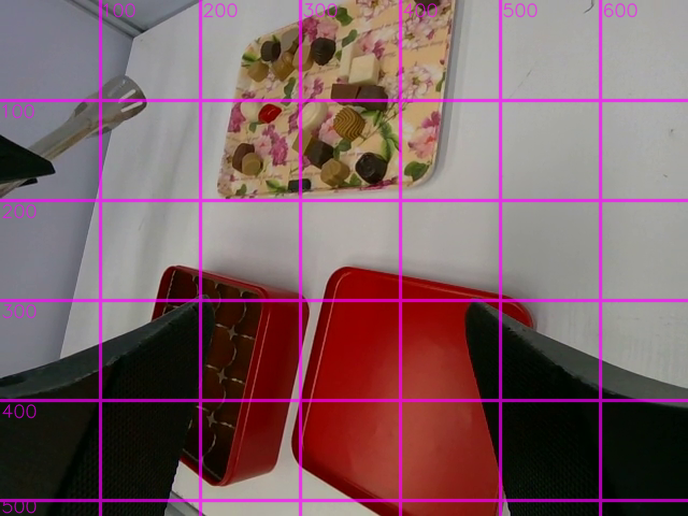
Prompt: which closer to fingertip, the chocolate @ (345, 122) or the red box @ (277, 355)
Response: the red box

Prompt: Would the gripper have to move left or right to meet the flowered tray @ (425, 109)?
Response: right

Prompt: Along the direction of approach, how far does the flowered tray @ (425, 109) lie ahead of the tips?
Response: 26.1 centimetres

